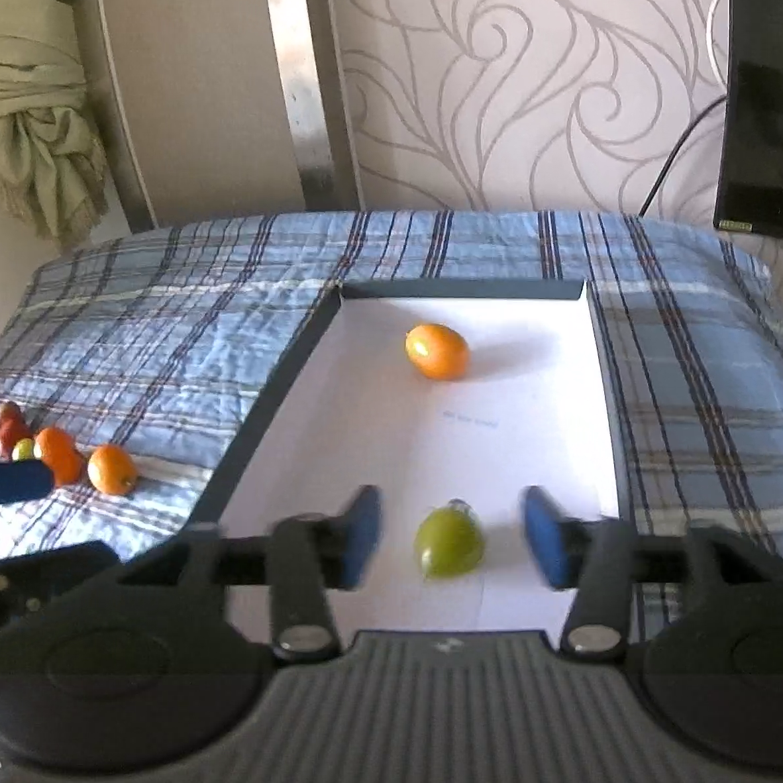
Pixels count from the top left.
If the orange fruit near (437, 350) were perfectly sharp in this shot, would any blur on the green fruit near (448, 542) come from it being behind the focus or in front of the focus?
in front of the focus
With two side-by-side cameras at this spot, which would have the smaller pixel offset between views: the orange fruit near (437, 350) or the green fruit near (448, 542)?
the orange fruit
